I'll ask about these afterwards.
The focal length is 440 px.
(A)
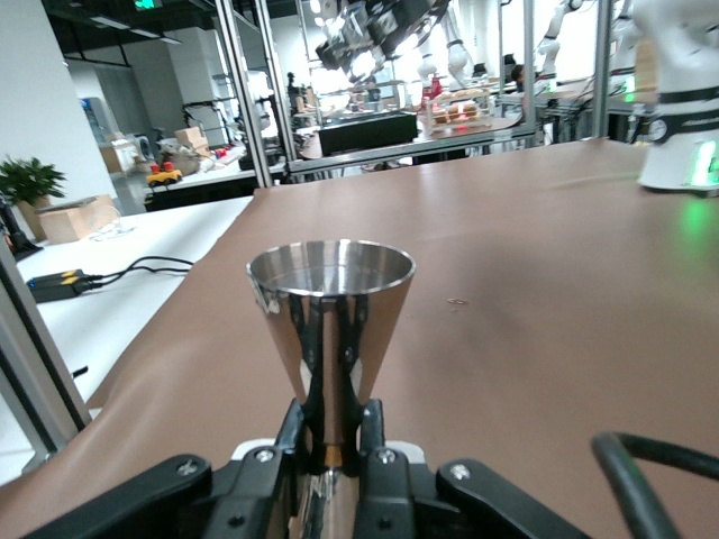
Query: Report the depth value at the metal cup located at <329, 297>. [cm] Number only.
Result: 10.1
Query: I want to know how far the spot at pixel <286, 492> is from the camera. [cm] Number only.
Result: 11.8
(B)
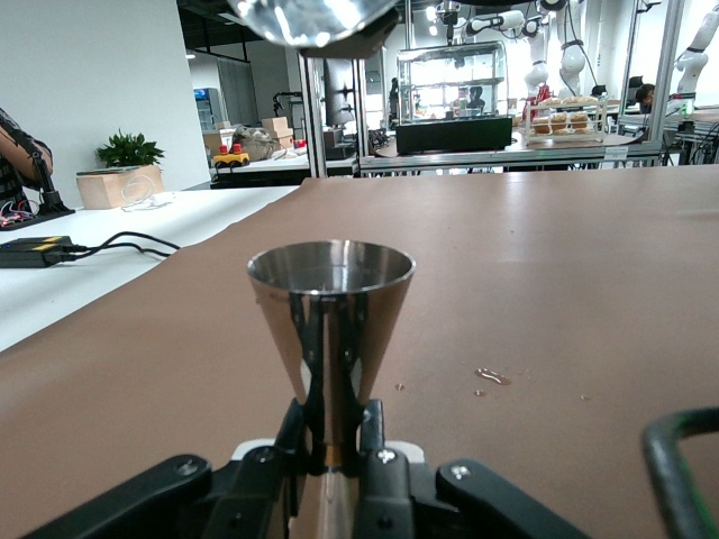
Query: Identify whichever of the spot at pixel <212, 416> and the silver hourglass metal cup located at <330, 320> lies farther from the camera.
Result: spot at pixel <212, 416>
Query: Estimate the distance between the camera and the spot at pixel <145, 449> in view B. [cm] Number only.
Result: 28.4
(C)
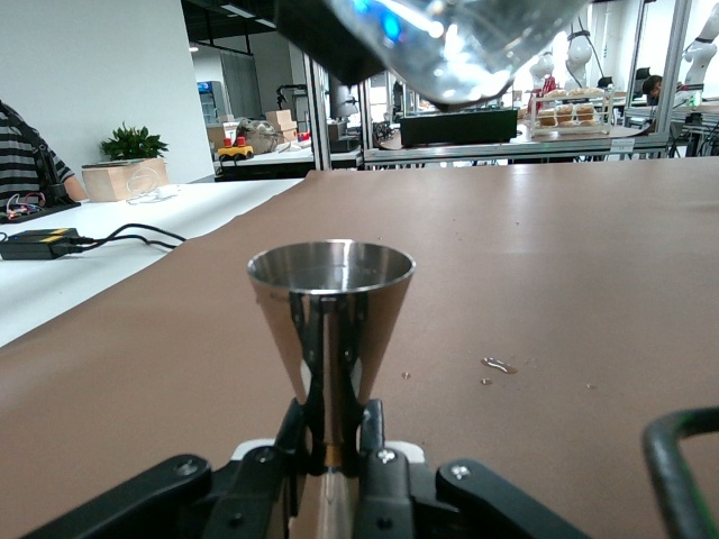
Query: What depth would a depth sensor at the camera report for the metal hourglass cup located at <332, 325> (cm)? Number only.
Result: 10.3
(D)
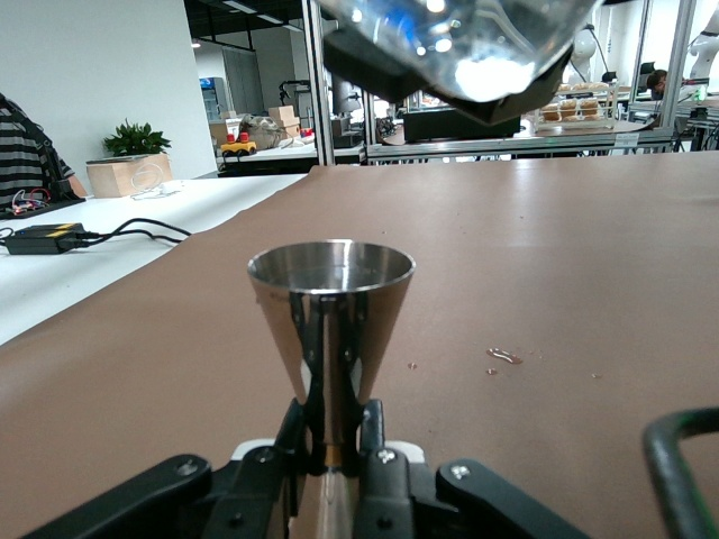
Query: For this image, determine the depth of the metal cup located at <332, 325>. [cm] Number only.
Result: 10.4
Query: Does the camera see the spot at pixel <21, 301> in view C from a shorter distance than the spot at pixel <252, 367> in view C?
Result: no
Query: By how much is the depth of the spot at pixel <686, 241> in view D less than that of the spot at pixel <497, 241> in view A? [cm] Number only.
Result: 23.6
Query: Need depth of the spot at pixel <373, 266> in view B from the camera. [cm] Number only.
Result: 13.5
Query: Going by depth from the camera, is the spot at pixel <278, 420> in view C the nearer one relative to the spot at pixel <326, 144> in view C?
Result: yes
